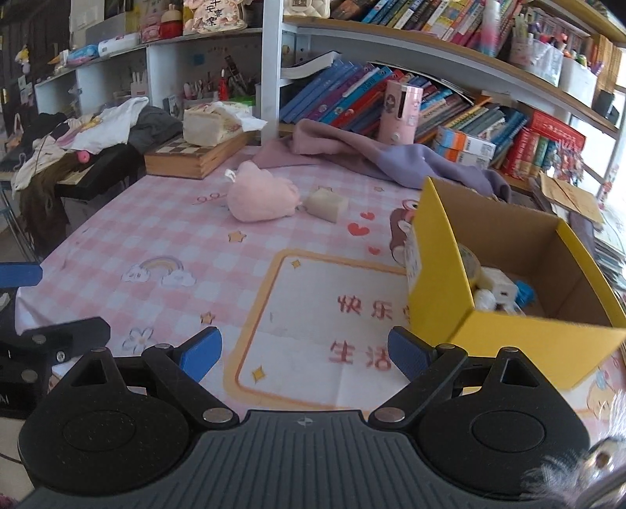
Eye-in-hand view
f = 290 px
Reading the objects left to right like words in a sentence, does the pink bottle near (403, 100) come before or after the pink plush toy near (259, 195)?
after

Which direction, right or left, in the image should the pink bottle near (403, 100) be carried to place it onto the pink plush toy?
left

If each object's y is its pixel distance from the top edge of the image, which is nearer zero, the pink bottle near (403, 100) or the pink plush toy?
the pink bottle

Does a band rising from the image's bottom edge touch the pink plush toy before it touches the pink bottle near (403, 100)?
yes

